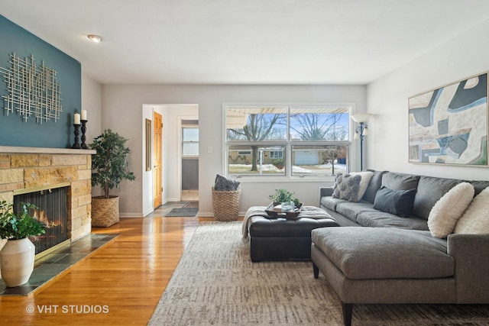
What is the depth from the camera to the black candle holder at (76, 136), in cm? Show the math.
Edges: (76, 124), (75, 148)
True size parallel to the image plane ≈ 33.0 cm
Size in pixels = √((76 − 75)² + (148 − 124)²) = 24 px
Focal length ≈ 290 px
Depth = focal length × true size / size in pixels = 290 × 33.0 / 24 = 398.8 cm
